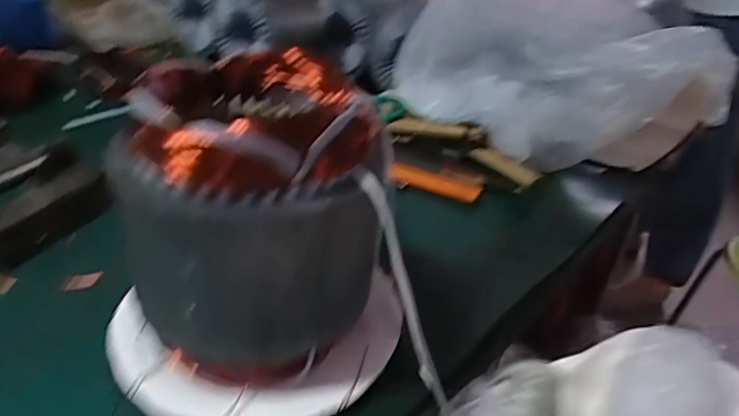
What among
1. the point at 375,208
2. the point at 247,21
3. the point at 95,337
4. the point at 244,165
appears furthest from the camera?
the point at 247,21

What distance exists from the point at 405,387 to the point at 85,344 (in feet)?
0.692

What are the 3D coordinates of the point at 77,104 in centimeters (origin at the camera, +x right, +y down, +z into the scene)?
(-43.1, -15.3, 76.5)

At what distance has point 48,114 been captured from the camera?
2.423ft

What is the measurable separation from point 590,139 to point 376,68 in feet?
1.254

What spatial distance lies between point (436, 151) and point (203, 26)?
52.3cm

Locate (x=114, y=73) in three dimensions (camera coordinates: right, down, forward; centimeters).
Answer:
(-40.8, -21.5, 82.6)

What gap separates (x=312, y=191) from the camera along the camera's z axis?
26.5cm

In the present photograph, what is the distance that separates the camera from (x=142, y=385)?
1.016 ft

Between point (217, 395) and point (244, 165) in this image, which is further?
point (217, 395)

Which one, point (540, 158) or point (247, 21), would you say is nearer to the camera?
point (540, 158)

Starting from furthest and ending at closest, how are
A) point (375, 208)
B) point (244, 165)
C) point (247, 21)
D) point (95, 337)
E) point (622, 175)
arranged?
point (247, 21) > point (622, 175) > point (95, 337) > point (375, 208) > point (244, 165)

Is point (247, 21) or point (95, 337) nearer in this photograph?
point (95, 337)

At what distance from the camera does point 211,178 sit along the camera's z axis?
249mm

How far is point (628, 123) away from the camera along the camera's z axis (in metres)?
0.581

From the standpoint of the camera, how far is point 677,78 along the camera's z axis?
54.7 centimetres

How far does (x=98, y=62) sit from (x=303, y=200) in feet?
2.333

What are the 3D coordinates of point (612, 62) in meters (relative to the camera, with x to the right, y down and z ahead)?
(0.259, -0.156, 0.553)

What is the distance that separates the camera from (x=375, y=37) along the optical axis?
0.818 m

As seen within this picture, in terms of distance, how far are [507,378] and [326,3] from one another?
2.629 feet

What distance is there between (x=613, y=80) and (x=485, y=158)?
16.0 cm

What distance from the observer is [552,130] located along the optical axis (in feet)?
1.862

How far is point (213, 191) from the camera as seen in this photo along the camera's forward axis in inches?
9.96
